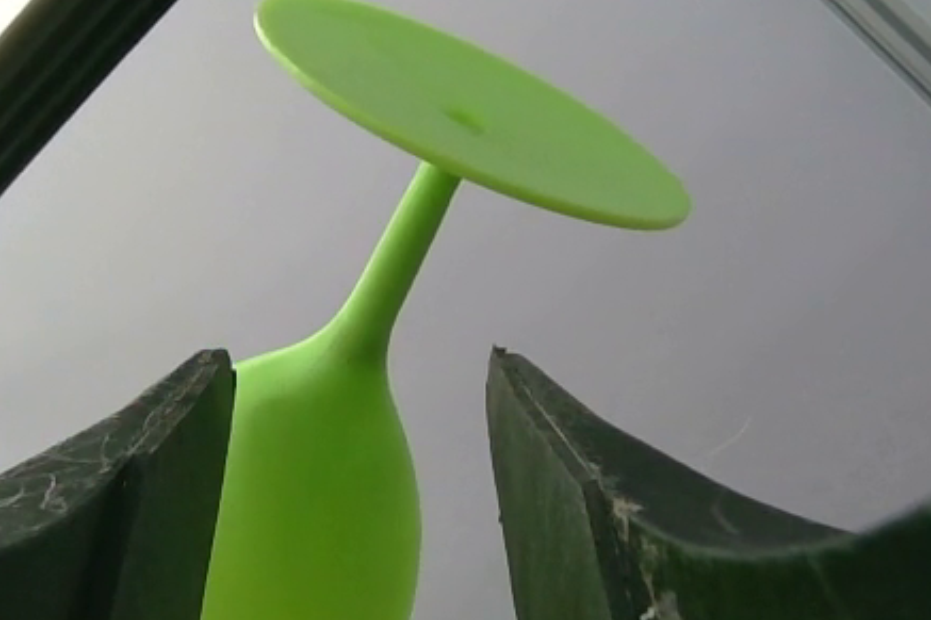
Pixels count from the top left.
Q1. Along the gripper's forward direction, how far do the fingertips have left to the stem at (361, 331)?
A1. 0.3in or so.

